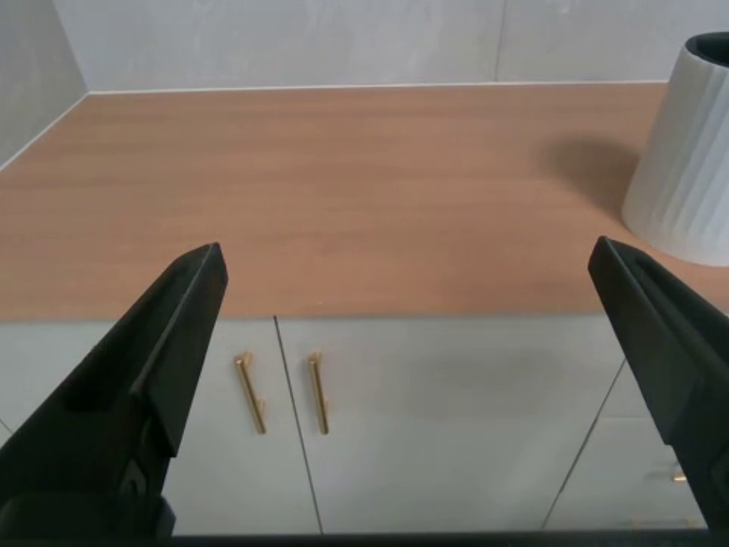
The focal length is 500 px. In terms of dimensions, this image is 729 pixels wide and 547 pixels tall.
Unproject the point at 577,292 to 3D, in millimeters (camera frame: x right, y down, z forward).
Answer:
(216, 19, 493)

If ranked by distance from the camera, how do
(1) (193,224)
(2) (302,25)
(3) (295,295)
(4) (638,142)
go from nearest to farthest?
(3) (295,295)
(1) (193,224)
(4) (638,142)
(2) (302,25)

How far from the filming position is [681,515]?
2.883 ft

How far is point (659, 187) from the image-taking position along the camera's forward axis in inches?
20.33

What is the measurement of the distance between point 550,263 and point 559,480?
17.84 inches

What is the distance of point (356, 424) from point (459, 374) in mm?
174

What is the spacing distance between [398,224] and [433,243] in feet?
0.18

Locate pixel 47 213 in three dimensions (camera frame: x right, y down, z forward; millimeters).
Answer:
(-410, -78, 645)

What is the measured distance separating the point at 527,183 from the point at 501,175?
0.04 m

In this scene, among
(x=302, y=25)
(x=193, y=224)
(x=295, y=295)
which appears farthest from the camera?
(x=302, y=25)

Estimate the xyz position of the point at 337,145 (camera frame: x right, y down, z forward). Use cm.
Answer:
(-4.0, -19.8, 76.7)

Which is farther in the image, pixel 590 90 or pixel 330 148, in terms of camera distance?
pixel 590 90

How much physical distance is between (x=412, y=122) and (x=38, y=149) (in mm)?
605

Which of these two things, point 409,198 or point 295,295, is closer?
point 295,295

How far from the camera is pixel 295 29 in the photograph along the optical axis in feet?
2.95

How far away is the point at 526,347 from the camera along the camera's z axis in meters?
0.55

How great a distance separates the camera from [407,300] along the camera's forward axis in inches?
19.56

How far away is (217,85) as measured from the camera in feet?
3.19

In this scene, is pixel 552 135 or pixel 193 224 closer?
pixel 193 224

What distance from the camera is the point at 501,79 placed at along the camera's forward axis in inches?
37.41

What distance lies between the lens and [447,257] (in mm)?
543

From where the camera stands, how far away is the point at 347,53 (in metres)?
0.93

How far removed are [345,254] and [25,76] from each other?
63.1 centimetres
